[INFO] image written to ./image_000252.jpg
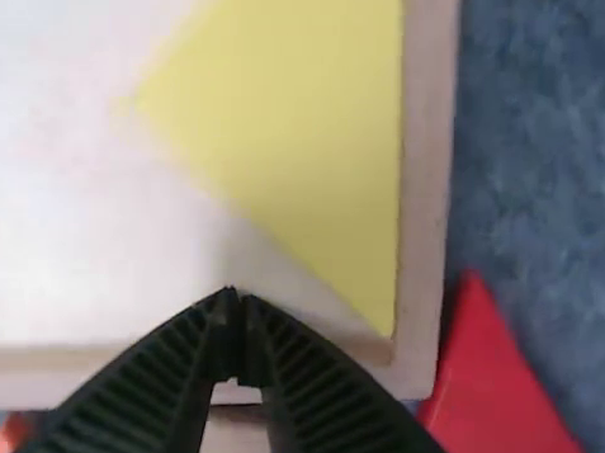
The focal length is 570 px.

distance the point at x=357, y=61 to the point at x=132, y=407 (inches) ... 3
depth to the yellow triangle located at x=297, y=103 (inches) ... 4
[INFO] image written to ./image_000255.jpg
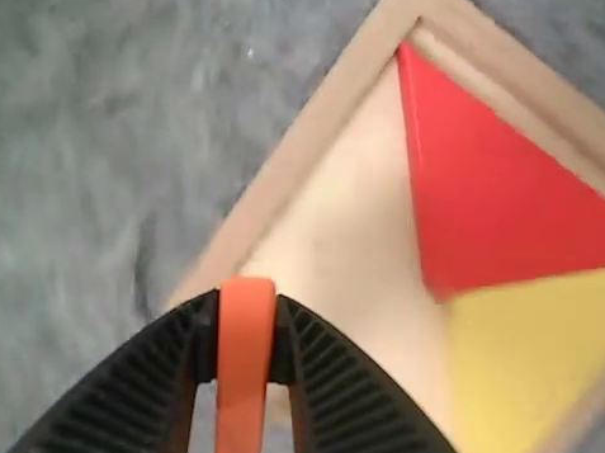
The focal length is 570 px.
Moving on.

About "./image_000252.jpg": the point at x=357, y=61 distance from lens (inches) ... 4
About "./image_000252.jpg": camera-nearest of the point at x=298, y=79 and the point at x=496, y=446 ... point at x=298, y=79
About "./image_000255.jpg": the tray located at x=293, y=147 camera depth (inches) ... 6
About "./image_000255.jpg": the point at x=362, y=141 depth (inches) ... 6
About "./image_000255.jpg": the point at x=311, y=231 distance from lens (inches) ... 7
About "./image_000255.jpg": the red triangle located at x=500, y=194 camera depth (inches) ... 6
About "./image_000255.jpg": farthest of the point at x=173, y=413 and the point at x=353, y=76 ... point at x=353, y=76
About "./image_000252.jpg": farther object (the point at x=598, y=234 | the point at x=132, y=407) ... point at x=598, y=234
